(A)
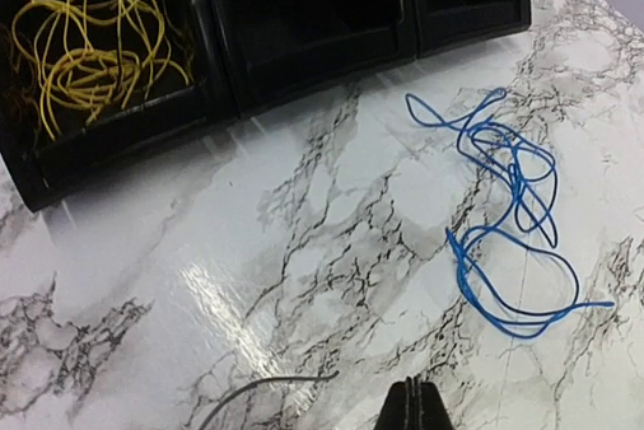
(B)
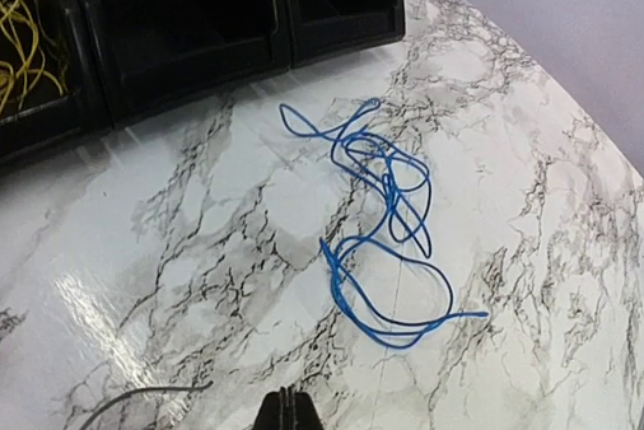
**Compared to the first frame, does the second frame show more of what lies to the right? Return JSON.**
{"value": "yes"}

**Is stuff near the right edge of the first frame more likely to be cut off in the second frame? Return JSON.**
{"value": "no"}

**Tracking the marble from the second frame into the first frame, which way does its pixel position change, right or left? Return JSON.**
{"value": "right"}

